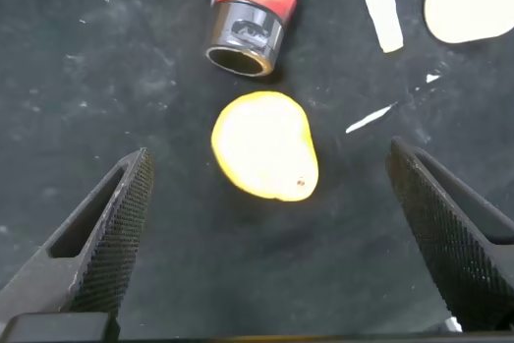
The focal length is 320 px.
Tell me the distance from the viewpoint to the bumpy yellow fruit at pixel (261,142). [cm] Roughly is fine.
19 cm
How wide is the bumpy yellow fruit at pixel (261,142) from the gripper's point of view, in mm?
63 mm
